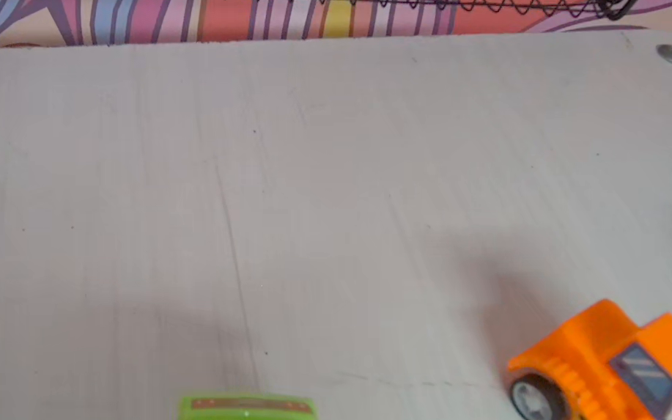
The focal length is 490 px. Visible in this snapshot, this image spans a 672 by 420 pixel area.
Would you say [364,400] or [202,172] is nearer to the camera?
[364,400]

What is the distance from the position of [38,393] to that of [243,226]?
7.3cm

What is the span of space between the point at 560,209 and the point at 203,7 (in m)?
0.314

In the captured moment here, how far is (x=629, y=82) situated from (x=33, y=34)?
0.385 metres

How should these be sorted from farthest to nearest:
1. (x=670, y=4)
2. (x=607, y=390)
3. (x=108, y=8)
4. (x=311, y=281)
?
1. (x=670, y=4)
2. (x=108, y=8)
3. (x=311, y=281)
4. (x=607, y=390)

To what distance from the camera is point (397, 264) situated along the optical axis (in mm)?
157

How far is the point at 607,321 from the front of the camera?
130 millimetres

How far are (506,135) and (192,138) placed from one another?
0.388ft

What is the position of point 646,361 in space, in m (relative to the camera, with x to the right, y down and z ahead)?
(0.065, 0.031, 0.117)

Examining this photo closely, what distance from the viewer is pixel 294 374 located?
0.414ft

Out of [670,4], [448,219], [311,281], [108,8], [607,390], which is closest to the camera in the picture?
[607,390]

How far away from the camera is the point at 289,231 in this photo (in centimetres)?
15.4

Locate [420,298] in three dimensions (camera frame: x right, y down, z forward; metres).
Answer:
(0.023, 0.025, 0.150)

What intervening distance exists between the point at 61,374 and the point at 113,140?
7.9cm

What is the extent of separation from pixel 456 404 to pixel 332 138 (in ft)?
0.310

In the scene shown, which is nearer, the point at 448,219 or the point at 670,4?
the point at 448,219

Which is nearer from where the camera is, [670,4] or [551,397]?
[551,397]

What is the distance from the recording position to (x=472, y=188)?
0.184 meters

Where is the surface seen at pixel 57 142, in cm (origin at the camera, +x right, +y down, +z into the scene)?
(-9.3, -2.1, 15.3)

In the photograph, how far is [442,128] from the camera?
0.659 ft

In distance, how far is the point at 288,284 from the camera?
0.143m

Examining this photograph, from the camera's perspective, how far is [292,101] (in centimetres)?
19.2

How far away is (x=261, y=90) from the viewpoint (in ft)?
0.628
